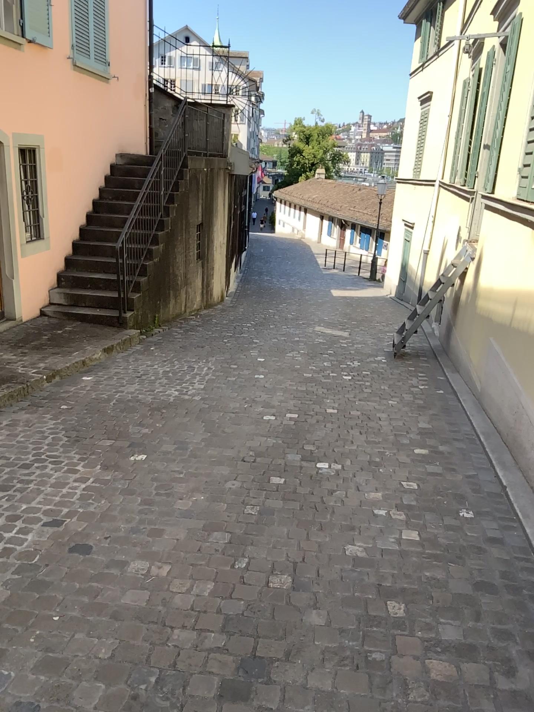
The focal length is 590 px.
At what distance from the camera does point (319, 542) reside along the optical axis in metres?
2.76

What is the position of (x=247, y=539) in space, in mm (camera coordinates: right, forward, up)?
(-96, 2764, -865)

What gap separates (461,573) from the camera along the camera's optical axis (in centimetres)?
255

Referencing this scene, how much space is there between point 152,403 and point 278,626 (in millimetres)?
2927

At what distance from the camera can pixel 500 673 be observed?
196 centimetres

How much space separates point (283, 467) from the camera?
364 cm

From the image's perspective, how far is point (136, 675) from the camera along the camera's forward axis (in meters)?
1.89

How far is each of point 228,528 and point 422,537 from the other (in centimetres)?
94

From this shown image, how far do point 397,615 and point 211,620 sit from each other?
701mm

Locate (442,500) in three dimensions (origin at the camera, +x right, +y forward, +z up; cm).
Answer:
(96, 326, -81)

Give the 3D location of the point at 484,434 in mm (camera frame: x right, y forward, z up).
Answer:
(1590, 4371, -589)

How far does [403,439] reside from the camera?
4.22m

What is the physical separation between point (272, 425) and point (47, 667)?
2.65 m

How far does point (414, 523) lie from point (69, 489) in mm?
1834

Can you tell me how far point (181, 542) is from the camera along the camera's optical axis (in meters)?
2.72

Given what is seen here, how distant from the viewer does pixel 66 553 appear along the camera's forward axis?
102 inches

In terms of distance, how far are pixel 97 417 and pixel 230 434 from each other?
105 cm

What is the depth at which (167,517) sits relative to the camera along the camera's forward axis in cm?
295
